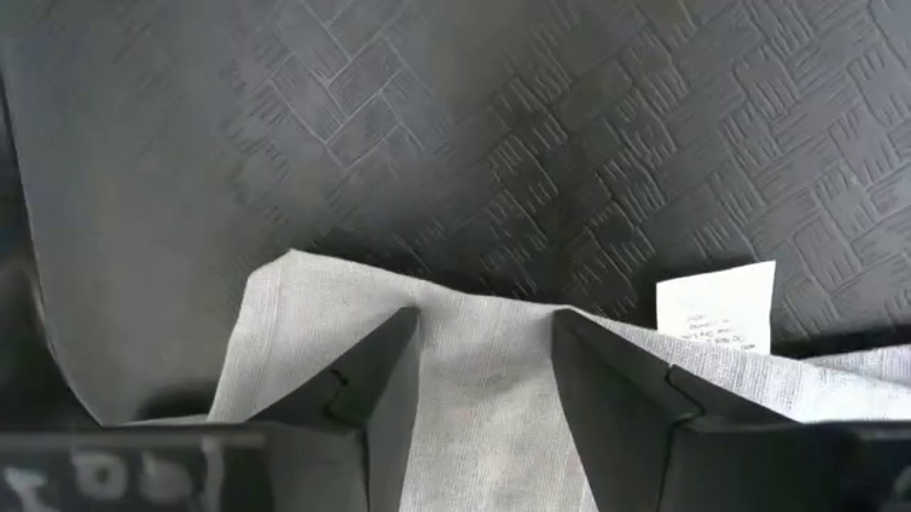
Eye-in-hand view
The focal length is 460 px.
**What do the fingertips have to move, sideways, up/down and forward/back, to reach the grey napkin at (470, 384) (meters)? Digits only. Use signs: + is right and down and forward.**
(-0.007, +0.012, -0.003)

